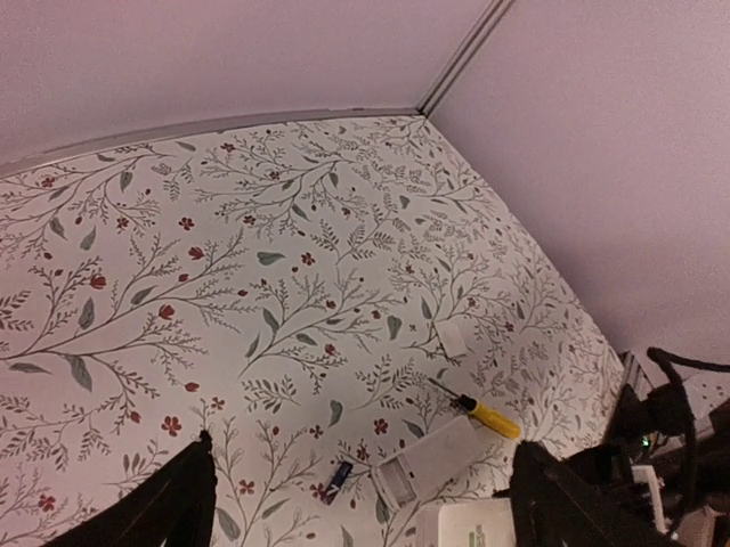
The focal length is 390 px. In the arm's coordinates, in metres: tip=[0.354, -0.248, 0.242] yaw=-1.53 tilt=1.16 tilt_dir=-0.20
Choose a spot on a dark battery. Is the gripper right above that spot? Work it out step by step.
Dark battery: at (340, 475)
Where the gripper would land: (220, 496)
Offset right in the picture ≈ 0.102 m
Offset up in the picture ≈ 0.030 m
Picture right, in the arm's axes = (cos(yaw), sin(yaw)) = (cos(-1.53), sin(-1.53)) = (0.041, -0.999)
Picture up, in the arm's axes = (-sin(yaw), cos(yaw)) = (0.999, 0.041)
Move = offset right × picture right + offset up × picture up = 0.102 × (0.041, -0.999) + 0.030 × (0.999, 0.041) = (0.034, -0.101) m
Target = tip + move = (0.354, -0.248) + (0.034, -0.101) = (0.388, -0.349) m
Length of the move = √(0.034² + (-0.101)²) = 0.107 m
Lined up (within 0.02 m)? 0.107 ≥ 0.02, so no
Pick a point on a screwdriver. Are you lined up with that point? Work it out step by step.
Screwdriver: at (475, 409)
Where the gripper would land: (220, 496)
Offset right in the picture ≈ 0.265 m
Offset up in the picture ≈ 0.109 m
Picture right, in the arm's axes = (cos(yaw), sin(yaw)) = (cos(-1.53), sin(-1.53)) = (0.041, -0.999)
Picture up, in the arm's axes = (-sin(yaw), cos(yaw)) = (0.999, 0.041)
Move = offset right × picture right + offset up × picture up = 0.265 × (0.041, -0.999) + 0.109 × (0.999, 0.041) = (0.120, -0.260) m
Target = tip + move = (0.354, -0.248) + (0.120, -0.260) = (0.474, -0.508) m
Length of the move = √(0.120² + (-0.260)²) = 0.286 m
Lined up (within 0.02 m)? 0.286 ≥ 0.02, so no
